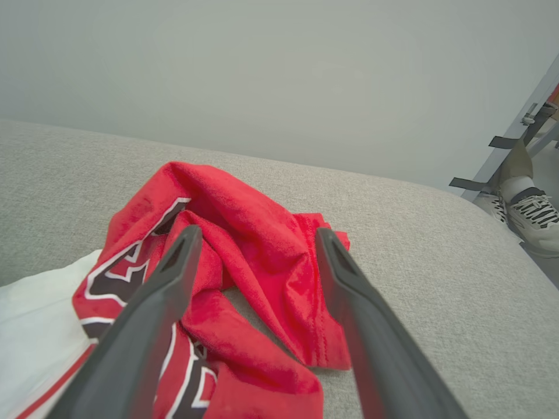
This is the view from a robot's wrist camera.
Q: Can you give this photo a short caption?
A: A gripper reaches toward a crumpled red garment on a grey surface.
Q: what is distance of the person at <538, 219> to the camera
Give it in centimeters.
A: 82.5
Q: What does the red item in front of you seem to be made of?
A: Soft, thin fabric.
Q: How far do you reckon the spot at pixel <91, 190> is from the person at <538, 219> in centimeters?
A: 104.6
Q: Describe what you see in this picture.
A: Your two dark gripper fingers are over a rumpled red, black and white piece of clothing on a speckled grey surface, with a plain pale wall behind and someone's sneakered foot off to the right.
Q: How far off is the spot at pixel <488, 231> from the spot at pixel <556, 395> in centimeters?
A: 18.9
